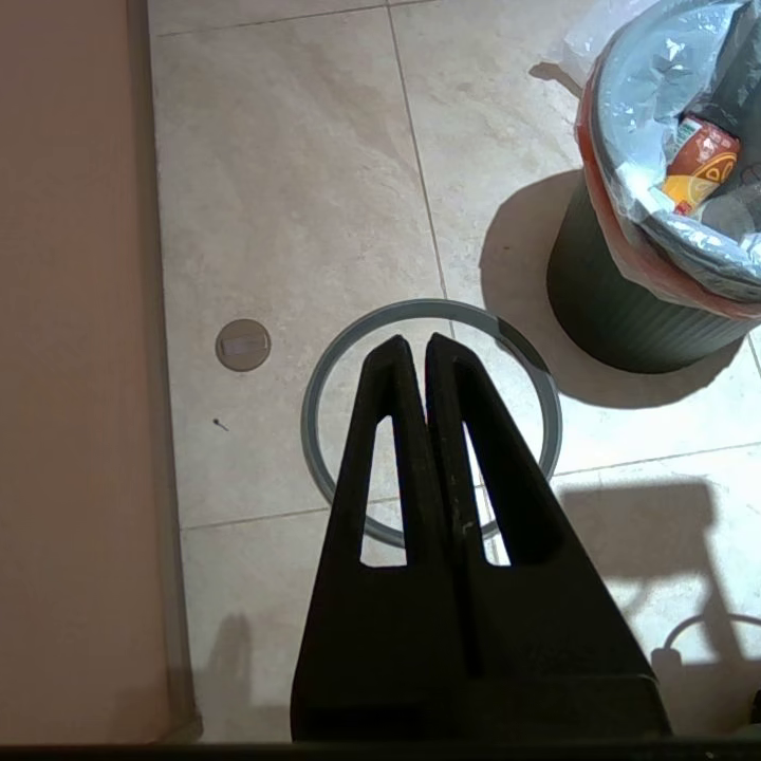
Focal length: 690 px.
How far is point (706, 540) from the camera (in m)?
0.65
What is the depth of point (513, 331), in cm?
71.8
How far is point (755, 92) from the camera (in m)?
0.57
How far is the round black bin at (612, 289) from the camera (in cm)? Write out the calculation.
Real span ≈ 17.2 cm
Opposite edges: (555, 244), (700, 358)
Apparent span = √((700 − 555)² + (358 − 244)²) = 184 px
Distance = focal length × real span / apparent span = 690 × 17.2 / 184 = 64.5 cm
